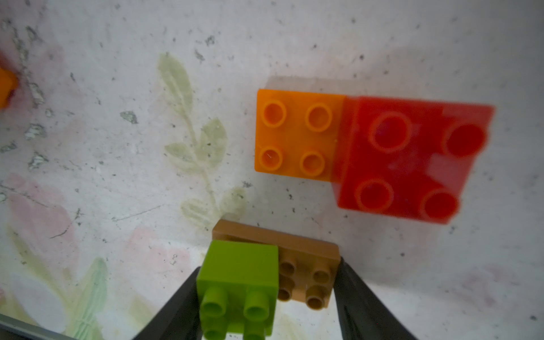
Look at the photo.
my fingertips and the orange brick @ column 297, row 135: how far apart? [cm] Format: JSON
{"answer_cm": 6.6}
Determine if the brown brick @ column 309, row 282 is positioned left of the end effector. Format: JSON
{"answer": false}
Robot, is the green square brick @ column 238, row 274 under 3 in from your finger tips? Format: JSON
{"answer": true}
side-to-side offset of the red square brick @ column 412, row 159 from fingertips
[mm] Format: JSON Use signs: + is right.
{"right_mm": 37}
